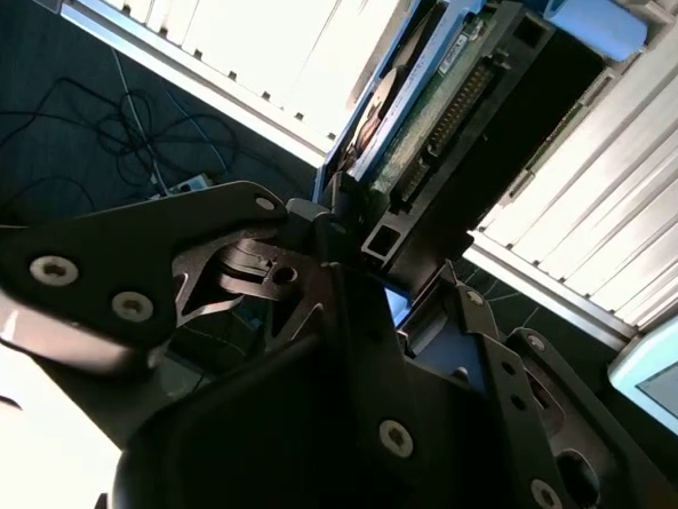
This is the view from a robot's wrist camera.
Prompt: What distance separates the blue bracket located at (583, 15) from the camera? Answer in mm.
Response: 93 mm

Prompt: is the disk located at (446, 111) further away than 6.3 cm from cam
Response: Yes

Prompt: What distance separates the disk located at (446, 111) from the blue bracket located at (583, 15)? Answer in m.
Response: 0.033 m

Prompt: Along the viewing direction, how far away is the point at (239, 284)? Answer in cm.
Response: 10.9 cm

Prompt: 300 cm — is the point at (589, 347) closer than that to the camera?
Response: Yes

